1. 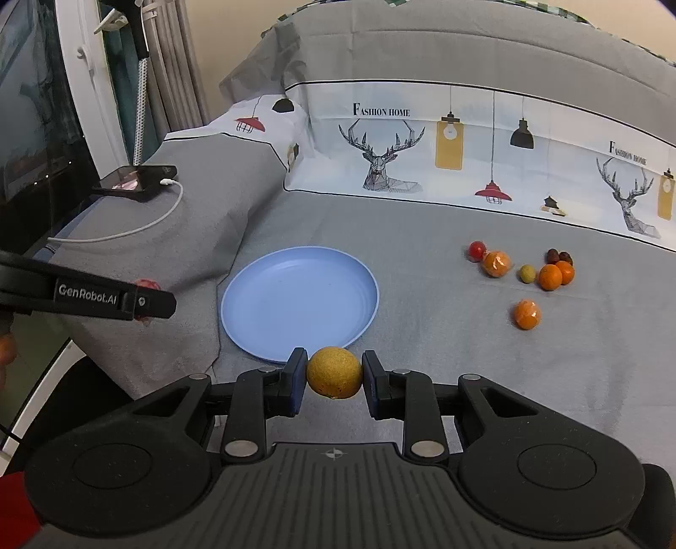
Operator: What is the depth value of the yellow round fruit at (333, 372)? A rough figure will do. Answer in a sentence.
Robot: From where the picture was taken, the yellow round fruit at (333, 372) is about 13 centimeters away.
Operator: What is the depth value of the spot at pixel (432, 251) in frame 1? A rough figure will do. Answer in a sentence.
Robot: As far as I can tell, the spot at pixel (432, 251) in frame 1 is 48 centimeters from the camera.
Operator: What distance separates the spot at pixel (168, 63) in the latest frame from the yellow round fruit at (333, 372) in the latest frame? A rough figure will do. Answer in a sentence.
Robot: The estimated distance from the yellow round fruit at (333, 372) in the latest frame to the spot at pixel (168, 63) in the latest frame is 110 centimeters.
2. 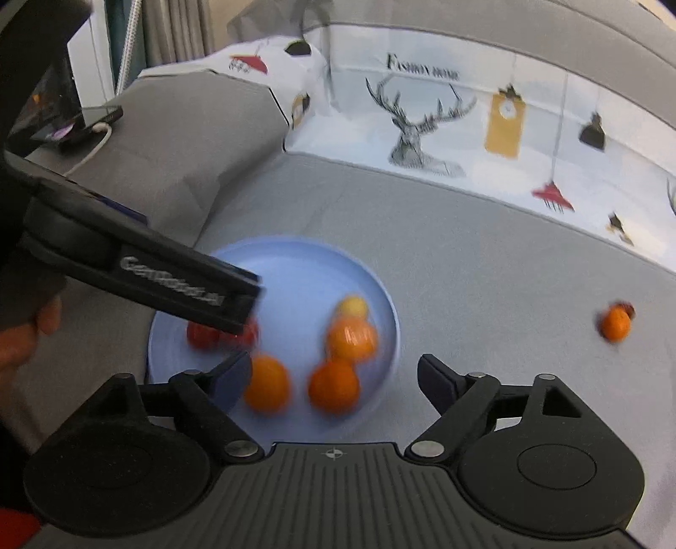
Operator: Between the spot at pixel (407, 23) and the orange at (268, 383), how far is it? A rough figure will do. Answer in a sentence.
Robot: Between the orange at (268, 383) and the spot at pixel (407, 23), the distance is 57 centimeters.
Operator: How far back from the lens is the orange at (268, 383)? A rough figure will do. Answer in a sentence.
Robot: Seen from the camera, the orange at (268, 383) lies at a depth of 20 centimeters.
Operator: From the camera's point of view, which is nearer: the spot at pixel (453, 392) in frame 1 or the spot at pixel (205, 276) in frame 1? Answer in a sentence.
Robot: Comparing the spot at pixel (453, 392) in frame 1 with the spot at pixel (205, 276) in frame 1, the nearer to the camera is the spot at pixel (453, 392) in frame 1.
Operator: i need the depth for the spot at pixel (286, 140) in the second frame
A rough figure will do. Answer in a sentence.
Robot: The spot at pixel (286, 140) in the second frame appears at a camera distance of 47 centimeters.
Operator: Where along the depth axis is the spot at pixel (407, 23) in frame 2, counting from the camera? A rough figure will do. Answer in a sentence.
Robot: As far as I can tell, the spot at pixel (407, 23) in frame 2 is 40 centimeters from the camera.
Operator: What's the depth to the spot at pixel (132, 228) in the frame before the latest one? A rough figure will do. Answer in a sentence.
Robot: The camera depth at the spot at pixel (132, 228) in the frame before the latest one is 33 centimeters.
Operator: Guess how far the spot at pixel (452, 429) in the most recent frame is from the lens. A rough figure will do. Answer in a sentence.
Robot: Seen from the camera, the spot at pixel (452, 429) in the most recent frame lies at a depth of 6 centimeters.
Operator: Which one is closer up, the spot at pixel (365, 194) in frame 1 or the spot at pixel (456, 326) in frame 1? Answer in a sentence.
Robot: Between the spot at pixel (456, 326) in frame 1 and the spot at pixel (365, 194) in frame 1, the nearer to the camera turns out to be the spot at pixel (456, 326) in frame 1.
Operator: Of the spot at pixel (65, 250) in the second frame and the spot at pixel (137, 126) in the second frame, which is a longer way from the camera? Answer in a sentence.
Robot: Depth comparison of the spot at pixel (65, 250) in the second frame and the spot at pixel (137, 126) in the second frame: the farther is the spot at pixel (137, 126) in the second frame.
